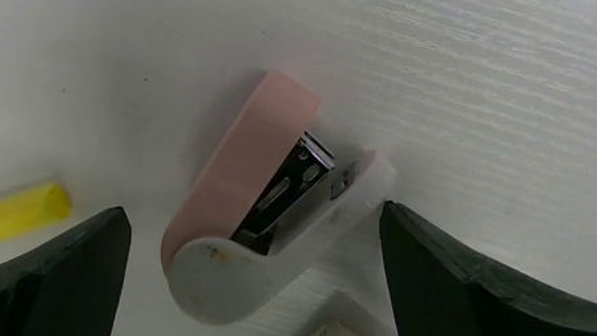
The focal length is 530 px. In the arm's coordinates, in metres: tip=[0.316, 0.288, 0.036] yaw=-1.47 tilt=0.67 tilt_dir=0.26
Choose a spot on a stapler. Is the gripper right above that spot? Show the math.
Stapler: pixel (270, 199)
Where the gripper would land: (254, 217)
Gap right in the image ≈ 0.006 m
Gap up in the image ≈ 0.008 m
Image right, in the arm's axes = (cos(yaw), sin(yaw)) = (cos(-1.47), sin(-1.47)) = (0.101, -0.995)
Image up, in the arm's axes = (-sin(yaw), cos(yaw)) = (0.995, 0.101)
Move = gap right × image right + gap up × image up = 0.006 × (0.101, -0.995) + 0.008 × (0.995, 0.101) = (0.009, -0.005) m
Target = tip + move = (0.316, 0.288) + (0.009, -0.005) = (0.325, 0.283) m
Distance to move = √(0.009² + (-0.005)²) = 0.010 m
Lined up (within 0.02 m)? 0.010 < 0.02, so yes
